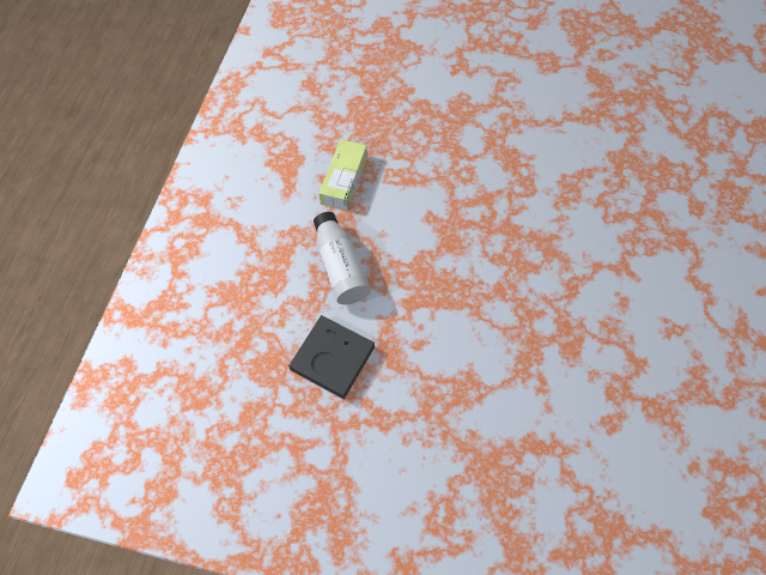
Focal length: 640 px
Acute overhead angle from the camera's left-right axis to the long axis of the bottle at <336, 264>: 70 degrees
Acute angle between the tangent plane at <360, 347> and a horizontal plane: 1 degree
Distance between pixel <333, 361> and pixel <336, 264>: 4.7 inches
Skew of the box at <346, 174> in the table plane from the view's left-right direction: 74 degrees
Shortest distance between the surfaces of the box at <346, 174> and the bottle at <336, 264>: 0.9 inches
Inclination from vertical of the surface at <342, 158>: 90 degrees
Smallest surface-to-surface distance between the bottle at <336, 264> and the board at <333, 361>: 0.9 inches
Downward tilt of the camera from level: 64 degrees
